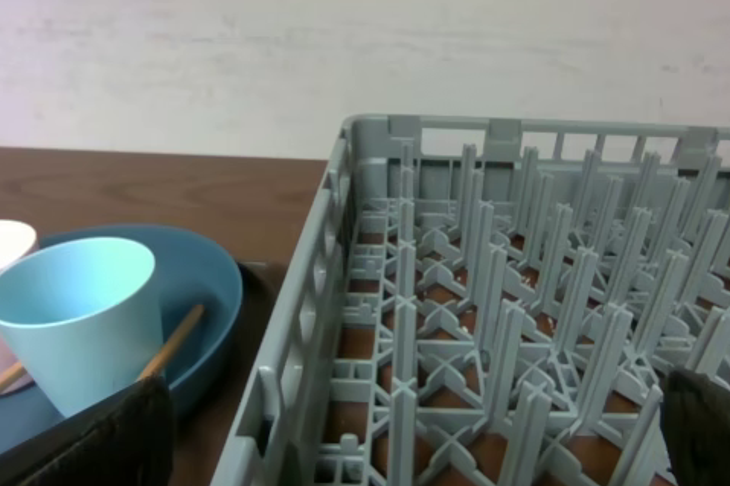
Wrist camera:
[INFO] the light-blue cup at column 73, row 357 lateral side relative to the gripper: left
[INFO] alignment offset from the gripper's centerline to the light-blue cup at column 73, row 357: left 16 centimeters, down 8 centimeters
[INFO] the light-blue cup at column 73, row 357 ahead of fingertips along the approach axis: 12 centimeters
